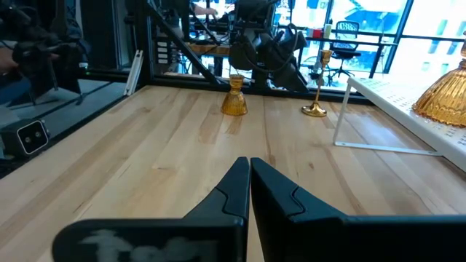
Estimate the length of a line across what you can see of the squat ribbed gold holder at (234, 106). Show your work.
True size ~ 9.7 cm
Edges: (234, 75), (234, 115)
Apparent size = 115 - 75 = 40 px
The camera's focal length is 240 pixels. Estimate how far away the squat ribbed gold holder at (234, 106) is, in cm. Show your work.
Distance from the camera = focal length * true size / apparent size = 240 * 9.7 / 40 = 58.2 cm
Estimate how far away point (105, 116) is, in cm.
53.2
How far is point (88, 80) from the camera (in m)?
0.759
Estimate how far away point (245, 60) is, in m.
0.497
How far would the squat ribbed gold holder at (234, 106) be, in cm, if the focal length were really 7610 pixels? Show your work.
Distance from the camera = focal length * true size / apparent size = 7610 * 9.7 / 40 = 1845.4 cm
